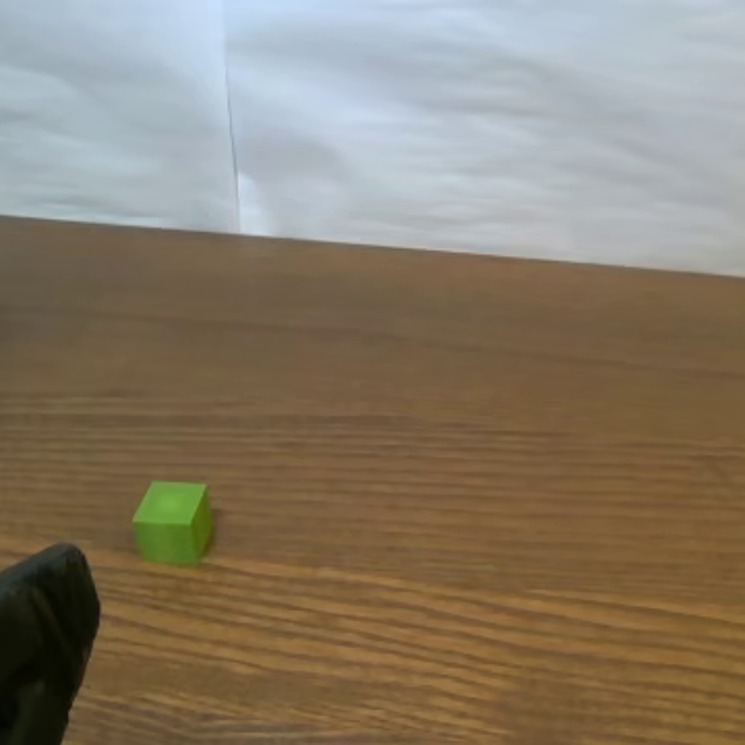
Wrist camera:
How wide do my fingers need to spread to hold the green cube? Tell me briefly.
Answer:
Best guess: 0.033 m.
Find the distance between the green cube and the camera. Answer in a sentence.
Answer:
The depth is 0.305 m.
